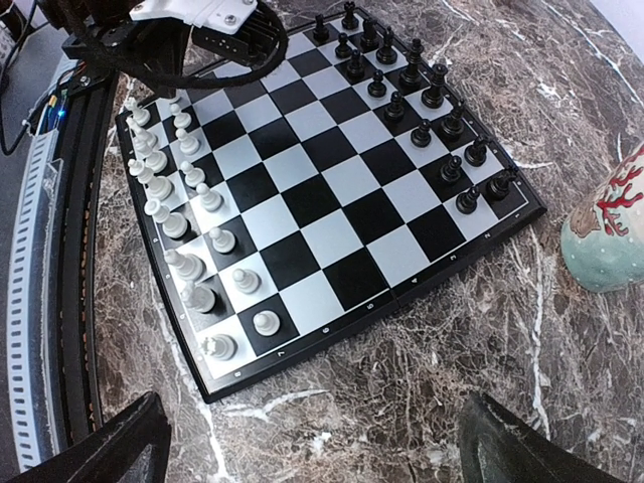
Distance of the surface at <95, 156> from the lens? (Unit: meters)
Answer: 0.300 meters
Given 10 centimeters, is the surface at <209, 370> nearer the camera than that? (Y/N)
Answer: N
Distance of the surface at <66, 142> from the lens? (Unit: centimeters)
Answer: 31.1 centimeters
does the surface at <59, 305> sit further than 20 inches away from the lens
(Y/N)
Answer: N
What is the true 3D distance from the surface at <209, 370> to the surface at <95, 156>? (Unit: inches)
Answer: 9.9 inches
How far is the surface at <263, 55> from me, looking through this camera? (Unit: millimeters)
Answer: 189 millimeters
